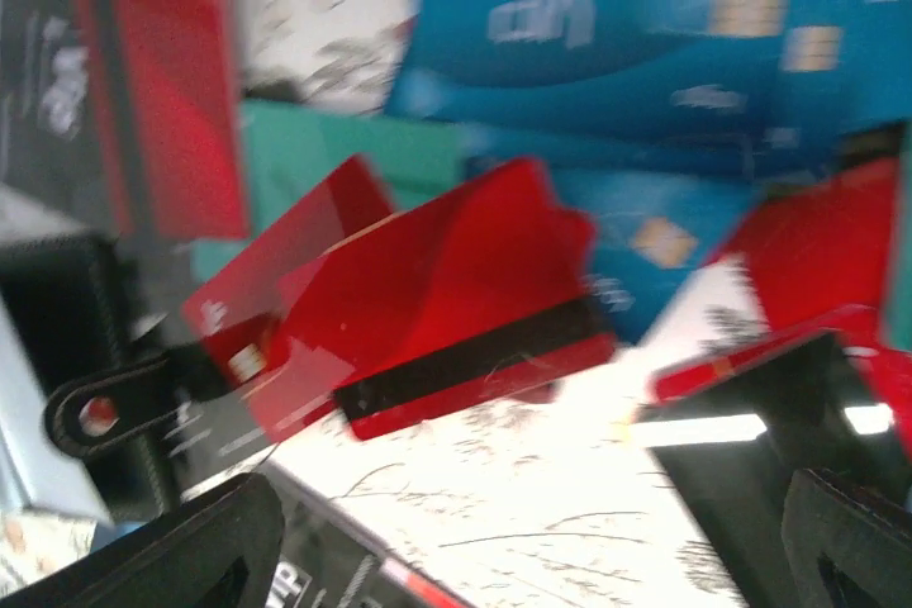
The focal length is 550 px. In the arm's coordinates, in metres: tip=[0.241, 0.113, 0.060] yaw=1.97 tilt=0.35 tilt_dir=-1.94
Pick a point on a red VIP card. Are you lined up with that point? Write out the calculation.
Red VIP card: at (443, 309)
Spot straight below the gripper: (590, 397)
Gap right in the picture ≈ -0.037 m
Gap up in the picture ≈ 0.023 m
Picture right, in the arm's axes = (cos(yaw), sin(yaw)) = (cos(1.97), sin(1.97)) = (-0.389, 0.921)
Picture up, in the arm's axes = (-sin(yaw), cos(yaw)) = (-0.921, -0.389)
Move = gap right * picture right + gap up * picture up = -0.037 * (-0.389, 0.921) + 0.023 * (-0.921, -0.389) = (-0.007, -0.043) m
Goal = tip + move = (0.241, 0.113) + (-0.007, -0.043) = (0.234, 0.070) m
Distance to move = sqrt((-0.007)^2 + (-0.043)^2) = 0.044 m
Lined up (within 0.02 m)? 0.044 >= 0.02, so no
